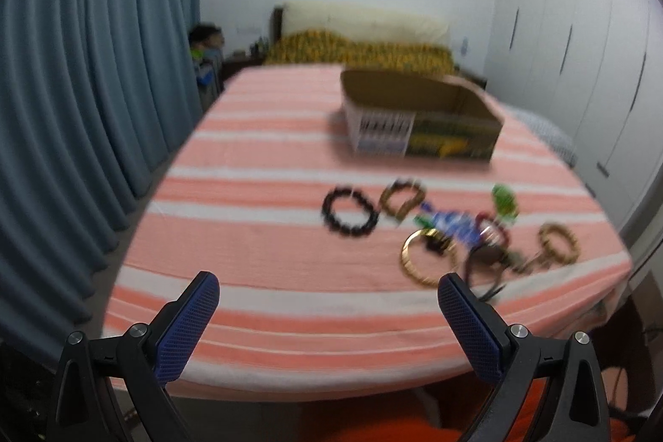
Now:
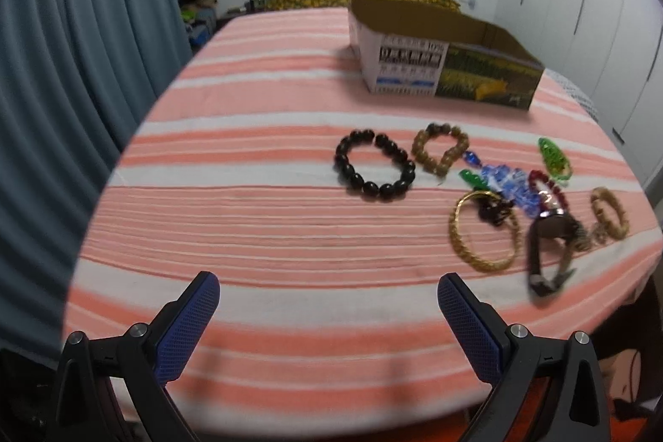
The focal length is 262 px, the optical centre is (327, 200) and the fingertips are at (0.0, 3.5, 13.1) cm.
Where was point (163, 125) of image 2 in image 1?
[190, 170]
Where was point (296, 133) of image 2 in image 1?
[294, 186]
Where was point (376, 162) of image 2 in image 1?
[351, 210]
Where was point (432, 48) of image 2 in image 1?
[402, 119]
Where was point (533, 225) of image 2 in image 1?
[468, 255]
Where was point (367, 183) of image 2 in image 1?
[344, 224]
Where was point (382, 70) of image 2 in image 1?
[362, 138]
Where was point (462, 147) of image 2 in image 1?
[419, 198]
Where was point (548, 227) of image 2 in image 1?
[485, 256]
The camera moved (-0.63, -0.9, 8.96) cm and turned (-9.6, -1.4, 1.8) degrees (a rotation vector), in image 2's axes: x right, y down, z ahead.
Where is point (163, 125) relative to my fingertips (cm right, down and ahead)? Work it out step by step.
Match in image 1: (190, 170)
Lens distortion: too large to triangulate
Estimated depth ≈ 25.9 cm
Right of the camera ≈ -19.7 cm
Down from the camera ≈ -9.0 cm
Offset = (right, down, depth) - fingertips = (-19.7, -9.0, 25.9) - (0.0, 3.5, 13.1) = (-19.7, -12.5, 12.8) cm
Would closing now pinch that exact spot? no
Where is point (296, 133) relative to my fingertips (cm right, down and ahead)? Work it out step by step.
Match in image 1: (294, 186)
Lens distortion: small
Corrected for the turn = (294, 186) rotated by (9.6, 1.4, -1.8) degrees = (299, 142)
Parallax in y = 142 - 133 = 9 px, too small to triangulate
Estimated depth ≈ 24.4 cm
Right of the camera ≈ -3.0 cm
Down from the camera ≈ -6.4 cm
Offset = (right, down, depth) - fingertips = (-3.0, -6.4, 24.4) - (0.0, 3.5, 13.1) = (-3.0, -9.9, 11.3) cm
Would closing now pinch that exact spot? no
